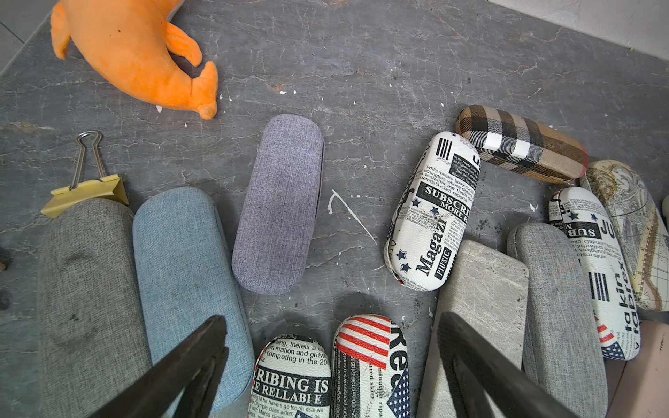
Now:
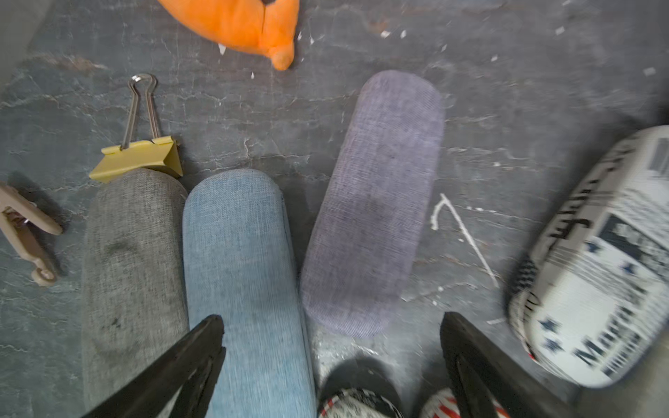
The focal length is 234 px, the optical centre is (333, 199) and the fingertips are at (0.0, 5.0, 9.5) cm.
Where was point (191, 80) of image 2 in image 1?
[134, 132]
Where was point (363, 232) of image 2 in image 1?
[273, 215]
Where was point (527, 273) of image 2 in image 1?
[390, 229]
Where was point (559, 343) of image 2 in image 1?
[407, 265]
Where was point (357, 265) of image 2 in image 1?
[271, 238]
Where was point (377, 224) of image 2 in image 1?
[282, 208]
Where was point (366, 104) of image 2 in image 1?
[268, 135]
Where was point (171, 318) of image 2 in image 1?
[125, 304]
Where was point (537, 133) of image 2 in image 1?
[386, 145]
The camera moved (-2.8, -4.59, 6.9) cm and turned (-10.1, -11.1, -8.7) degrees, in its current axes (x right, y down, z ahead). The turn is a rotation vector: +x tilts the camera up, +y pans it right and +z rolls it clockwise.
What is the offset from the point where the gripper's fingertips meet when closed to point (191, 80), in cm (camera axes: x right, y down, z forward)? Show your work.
Match in image 1: (134, 132)
Lens distortion: small, but non-square pixels can throw off triangulation
Depth by eye ≈ 18.7 cm
Right of the camera ≈ -11.4 cm
Down from the camera ≈ -8.9 cm
From the fingertips = (right, down, depth) - fingertips = (-11.4, -8.9, 18.7) - (0.0, 5.0, 9.5) = (-11.4, -13.9, 9.2) cm
Between the fingers? no
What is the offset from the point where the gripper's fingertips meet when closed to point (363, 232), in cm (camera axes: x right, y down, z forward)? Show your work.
Match in image 1: (273, 215)
Lens distortion: small
With the camera's turn undone = (273, 215) rotated by (10.1, 11.1, 8.7) degrees = (321, 168)
Parallax in y = 168 - 232 = -64 px
Pixels from centre = 168 - 199 = -31 px
Depth = (focal length · move down - pixels from centre · move ahead) / parallax = (234 · (-4.59) - (-31) · 6.9) / (-64) = (-1074.06 - (-213.9)) / (-64) = -860.16 / (-64) = 13.4 cm
Right of the camera ≈ 1.7 cm
Down from the camera ≈ 1.7 cm
From the fingertips = (right, down, depth) - fingertips = (1.7, 1.7, 13.4) - (0.0, 5.0, 9.5) = (1.7, -3.3, 3.9) cm
Between the fingers? no
